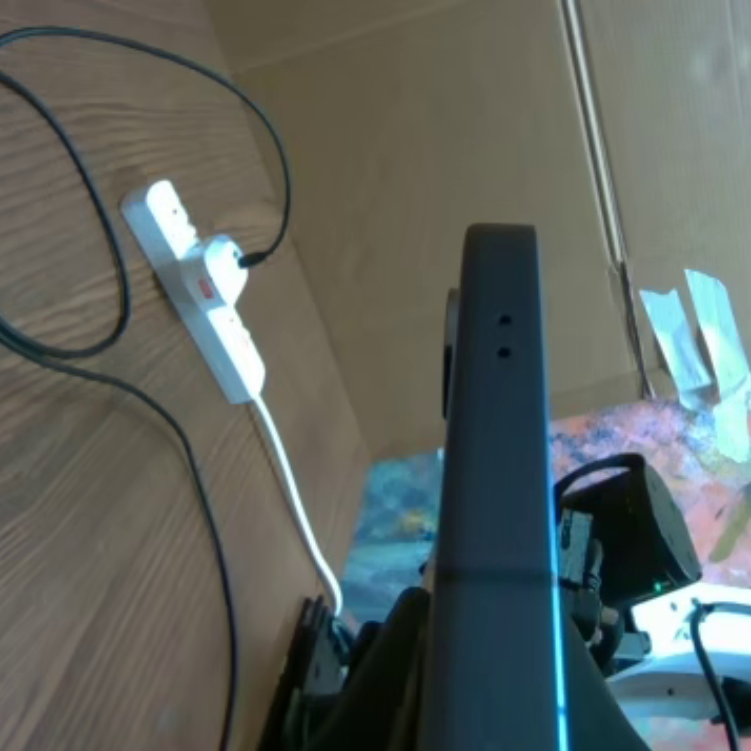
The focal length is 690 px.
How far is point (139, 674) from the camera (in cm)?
42.5
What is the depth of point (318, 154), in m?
0.94
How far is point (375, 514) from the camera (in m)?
1.18
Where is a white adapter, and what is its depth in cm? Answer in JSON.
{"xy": [194, 264], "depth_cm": 55.7}
